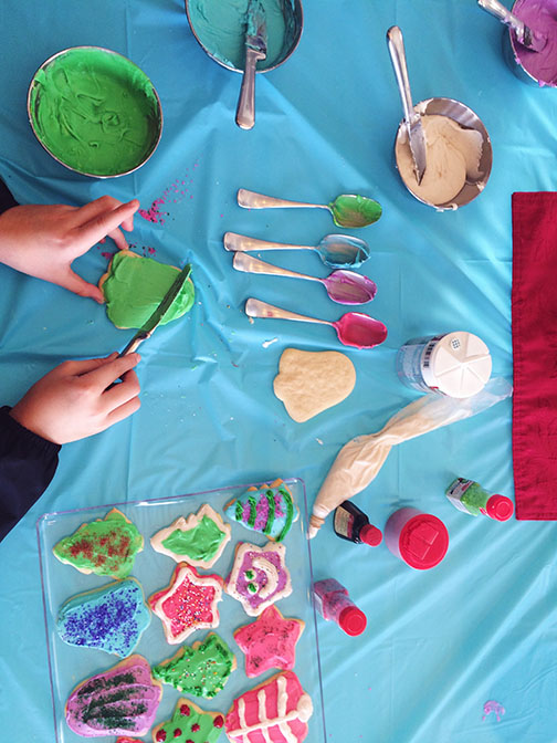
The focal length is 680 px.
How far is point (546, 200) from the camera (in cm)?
81.8
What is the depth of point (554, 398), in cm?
81.0
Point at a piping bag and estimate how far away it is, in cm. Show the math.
Location: (391, 435)
Edges: (307, 530), (502, 377)
Span in the image = √((502 − 307)² + (530 − 377)²) = 248 px
True span ≈ 27.8 cm
Depth = focal length × true span ÷ span in the image = 680 × 27.8 ÷ 248 = 76.2 cm
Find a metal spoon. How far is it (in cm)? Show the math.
Location: (325, 248)
Edges: (223, 240), (369, 253)
Span in the image = √((369 − 223)² + (253 − 240)²) = 147 px
True span ≈ 16.2 cm
Depth = focal length × true span ÷ span in the image = 680 × 16.2 ÷ 147 = 74.9 cm
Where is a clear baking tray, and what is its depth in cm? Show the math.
Location: (158, 578)
Edges: (43, 598), (313, 609)
Span in the image = √((313 − 43)² + (609 − 598)²) = 270 px
True span ≈ 28.0 cm
Depth = focal length × true span ÷ span in the image = 680 × 28.0 ÷ 270 = 70.5 cm
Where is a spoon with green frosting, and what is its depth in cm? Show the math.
Location: (337, 207)
Edges: (238, 198), (380, 212)
Span in the image = √((380 − 238)² + (212 − 198)²) = 143 px
True span ≈ 16.0 cm
Depth = focal length × true span ÷ span in the image = 680 × 16.0 ÷ 143 = 76.1 cm
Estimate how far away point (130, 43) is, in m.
0.712
